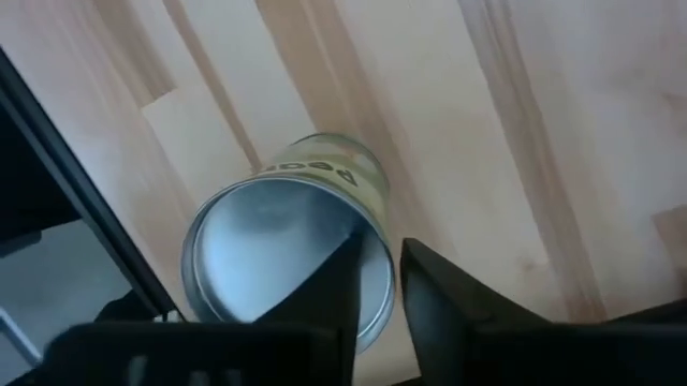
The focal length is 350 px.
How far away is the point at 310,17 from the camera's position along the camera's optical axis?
0.170m

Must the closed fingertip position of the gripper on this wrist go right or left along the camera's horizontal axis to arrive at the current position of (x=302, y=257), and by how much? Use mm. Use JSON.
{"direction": "left", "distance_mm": 25}

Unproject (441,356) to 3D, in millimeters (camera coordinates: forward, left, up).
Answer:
(70, -19, -33)

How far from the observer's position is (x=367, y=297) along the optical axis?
0.107m

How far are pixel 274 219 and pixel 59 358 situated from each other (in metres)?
0.075

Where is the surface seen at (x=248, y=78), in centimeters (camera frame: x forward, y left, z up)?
(18.1, 5.2, 6.0)

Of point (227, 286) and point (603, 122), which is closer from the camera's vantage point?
point (227, 286)

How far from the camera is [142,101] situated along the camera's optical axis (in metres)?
0.189

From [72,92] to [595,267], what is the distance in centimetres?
30.6

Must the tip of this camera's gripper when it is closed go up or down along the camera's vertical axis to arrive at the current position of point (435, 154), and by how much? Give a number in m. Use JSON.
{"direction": "up", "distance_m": 0.039}

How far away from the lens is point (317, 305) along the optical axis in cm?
6.4

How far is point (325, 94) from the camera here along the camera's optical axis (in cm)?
17.9

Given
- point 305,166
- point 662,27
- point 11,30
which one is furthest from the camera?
point 11,30

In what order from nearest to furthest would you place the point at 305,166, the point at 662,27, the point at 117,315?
1. the point at 305,166
2. the point at 662,27
3. the point at 117,315

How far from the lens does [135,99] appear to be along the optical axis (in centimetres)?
18.9

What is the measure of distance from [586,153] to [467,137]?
0.198 feet

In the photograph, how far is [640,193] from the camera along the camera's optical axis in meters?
0.177

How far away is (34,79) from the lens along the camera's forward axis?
19.2 cm

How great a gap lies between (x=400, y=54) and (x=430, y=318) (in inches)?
5.35

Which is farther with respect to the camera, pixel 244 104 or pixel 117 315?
pixel 117 315

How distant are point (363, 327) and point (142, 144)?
0.545ft

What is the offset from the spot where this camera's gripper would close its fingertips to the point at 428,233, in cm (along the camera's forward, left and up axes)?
(8.4, -3.4, -0.3)

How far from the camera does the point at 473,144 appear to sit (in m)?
0.179

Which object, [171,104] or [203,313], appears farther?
[171,104]

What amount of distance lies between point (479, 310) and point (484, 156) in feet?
0.437

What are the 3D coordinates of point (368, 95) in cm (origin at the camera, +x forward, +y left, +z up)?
(17.8, -1.0, 5.0)

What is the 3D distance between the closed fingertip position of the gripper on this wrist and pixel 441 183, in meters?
0.089
